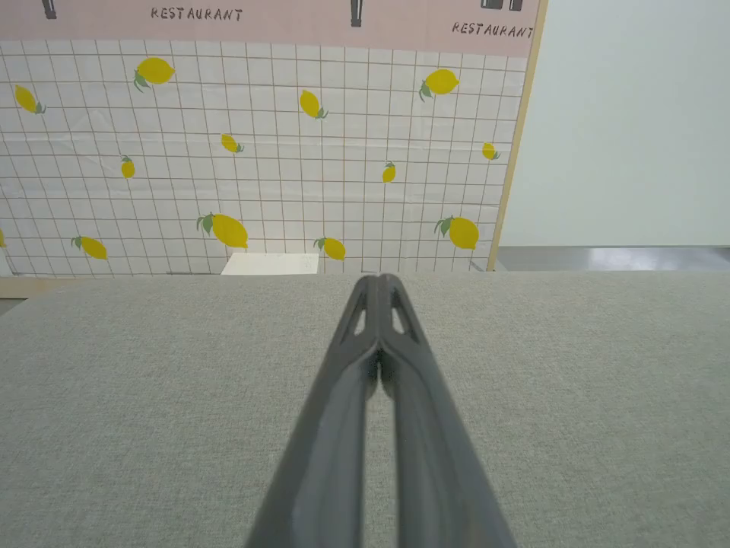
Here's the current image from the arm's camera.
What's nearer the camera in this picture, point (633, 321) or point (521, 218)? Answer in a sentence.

The nearer one is point (633, 321).

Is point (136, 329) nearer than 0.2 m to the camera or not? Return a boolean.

false

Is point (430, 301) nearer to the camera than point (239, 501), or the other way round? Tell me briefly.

Looks like point (239, 501).

